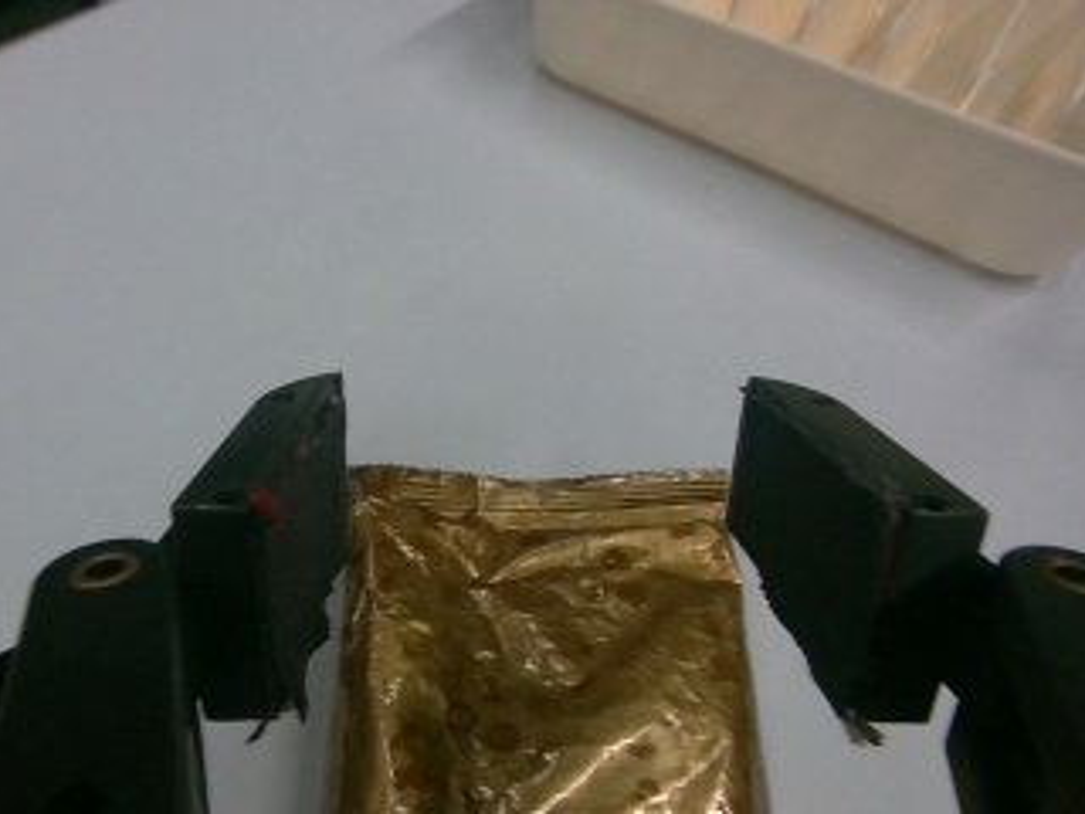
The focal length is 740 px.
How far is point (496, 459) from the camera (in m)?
0.197
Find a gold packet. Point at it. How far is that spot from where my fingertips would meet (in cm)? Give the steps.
Where the fingertips would meet: pixel (537, 456), depth ~ 11.4 cm
Gold packet: pixel (547, 666), depth ~ 14.3 cm
Ahead = object depth - fingertip depth = 14.3 - 11.4 = 2.9 cm
Right of the fingertips ~ 0.5 cm
Down from the fingertips ~ 4.3 cm
Straight-line distance = sqrt(ahead**2 + right**2 + down**2) = sqrt(2.9**2 + 0.5**2 + 4.3**2) = 5.2 cm
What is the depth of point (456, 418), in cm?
20.4
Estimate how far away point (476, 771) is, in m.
0.129
